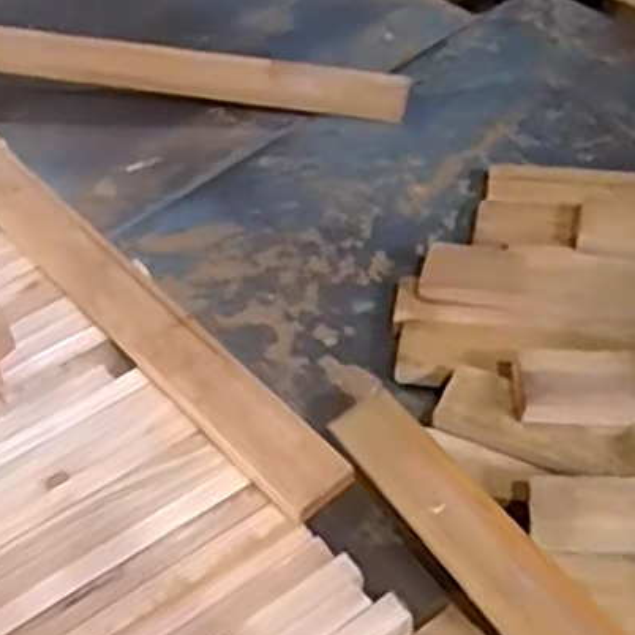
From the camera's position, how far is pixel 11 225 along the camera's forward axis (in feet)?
2.53

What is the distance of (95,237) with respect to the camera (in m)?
0.73

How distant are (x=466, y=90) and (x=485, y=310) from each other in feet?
1.07

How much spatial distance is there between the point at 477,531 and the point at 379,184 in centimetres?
40.3

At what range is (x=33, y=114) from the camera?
988mm

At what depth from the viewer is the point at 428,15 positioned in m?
1.07

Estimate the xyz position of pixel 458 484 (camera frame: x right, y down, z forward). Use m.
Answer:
(0.089, 0.106, 0.588)

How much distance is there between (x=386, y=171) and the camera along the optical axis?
89.4 centimetres

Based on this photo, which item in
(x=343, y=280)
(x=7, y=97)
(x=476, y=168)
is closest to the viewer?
(x=343, y=280)

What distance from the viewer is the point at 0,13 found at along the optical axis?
112.4 cm

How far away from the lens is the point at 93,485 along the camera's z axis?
60.9 cm

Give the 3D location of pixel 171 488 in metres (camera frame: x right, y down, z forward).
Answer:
(-0.096, 0.113, 0.607)

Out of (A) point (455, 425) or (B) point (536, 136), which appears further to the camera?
(B) point (536, 136)

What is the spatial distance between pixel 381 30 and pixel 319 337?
44.6cm

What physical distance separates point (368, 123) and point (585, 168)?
0.22 meters

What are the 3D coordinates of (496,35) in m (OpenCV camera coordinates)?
(0.193, -0.304, 1.025)

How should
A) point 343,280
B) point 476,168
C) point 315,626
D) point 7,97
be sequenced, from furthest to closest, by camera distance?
point 7,97 > point 476,168 > point 343,280 > point 315,626

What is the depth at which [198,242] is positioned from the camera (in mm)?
826

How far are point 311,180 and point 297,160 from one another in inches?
1.19

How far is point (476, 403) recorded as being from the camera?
2.143 feet

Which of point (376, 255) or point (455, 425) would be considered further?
point (376, 255)

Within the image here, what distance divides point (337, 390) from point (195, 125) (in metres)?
0.38

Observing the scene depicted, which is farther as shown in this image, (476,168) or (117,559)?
(476,168)
